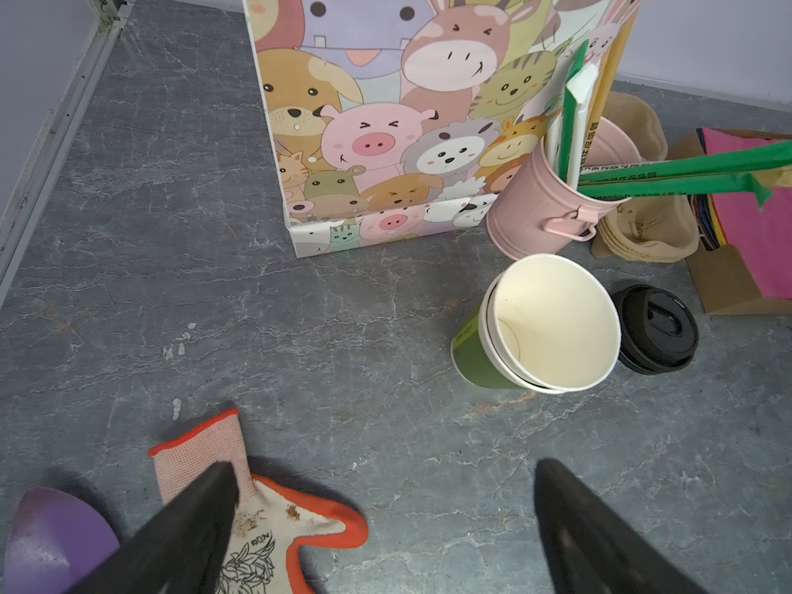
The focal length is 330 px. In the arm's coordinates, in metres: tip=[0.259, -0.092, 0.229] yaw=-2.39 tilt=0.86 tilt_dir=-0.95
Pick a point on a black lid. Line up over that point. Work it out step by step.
Black lid: at (657, 329)
Where the gripper would land: (339, 452)
Error right in the image ≈ 0.309 m
Error up in the image ≈ 0.103 m
Image right, in the arm's axes = (cos(yaw), sin(yaw)) = (cos(-2.39), sin(-2.39)) = (-0.731, -0.683)
Image up, in the arm's axes = (-sin(yaw), cos(yaw)) = (0.683, -0.731)
Move = error right · image right + error up · image up = 0.309 · (-0.731, -0.683) + 0.103 · (0.683, -0.731) = (-0.156, -0.286) m
Target = tip + move = (0.259, -0.092) + (-0.156, -0.286) = (0.103, -0.378) m
Distance to move = √((-0.156)² + (-0.286)²) = 0.326 m
Already lined up (within 0.02 m)? 0.326 ≥ 0.02, so no
